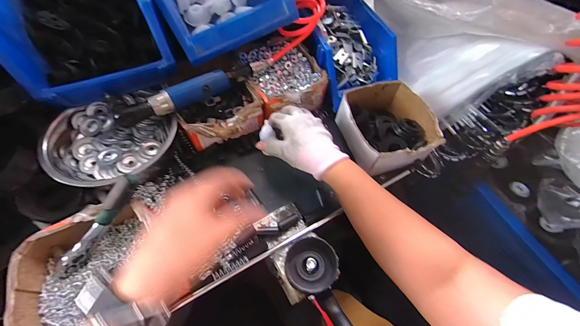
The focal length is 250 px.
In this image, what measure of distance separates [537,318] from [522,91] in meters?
0.336

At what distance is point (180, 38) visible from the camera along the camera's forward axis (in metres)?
0.395

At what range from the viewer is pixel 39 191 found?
34.8 cm

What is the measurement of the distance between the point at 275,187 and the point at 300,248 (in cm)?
12.4

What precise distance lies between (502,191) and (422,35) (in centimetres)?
37.6

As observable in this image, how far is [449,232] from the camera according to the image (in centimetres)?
57.6

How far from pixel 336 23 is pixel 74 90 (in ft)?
1.601

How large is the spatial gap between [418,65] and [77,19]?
2.037 ft

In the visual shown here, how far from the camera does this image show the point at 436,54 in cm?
48.9

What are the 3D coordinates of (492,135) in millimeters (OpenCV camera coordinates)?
(350, -47, 437)

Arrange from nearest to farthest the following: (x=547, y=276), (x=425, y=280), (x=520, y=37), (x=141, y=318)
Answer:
1. (x=141, y=318)
2. (x=425, y=280)
3. (x=520, y=37)
4. (x=547, y=276)

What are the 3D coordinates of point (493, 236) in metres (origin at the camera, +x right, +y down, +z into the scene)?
(0.417, 0.151, 0.518)

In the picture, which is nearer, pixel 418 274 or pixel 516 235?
pixel 418 274

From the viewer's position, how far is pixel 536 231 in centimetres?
51.4

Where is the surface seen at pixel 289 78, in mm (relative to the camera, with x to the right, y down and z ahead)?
(0, -165, 495)

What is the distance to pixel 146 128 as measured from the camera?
0.412 meters

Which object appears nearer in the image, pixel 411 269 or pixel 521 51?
pixel 411 269

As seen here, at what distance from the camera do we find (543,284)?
1.537 ft

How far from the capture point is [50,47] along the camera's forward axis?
1.342ft

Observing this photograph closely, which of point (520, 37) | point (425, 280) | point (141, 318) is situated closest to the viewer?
point (141, 318)

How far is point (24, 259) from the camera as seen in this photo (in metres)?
0.294

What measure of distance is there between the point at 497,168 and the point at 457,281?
366mm

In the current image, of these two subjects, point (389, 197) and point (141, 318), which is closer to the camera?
point (141, 318)
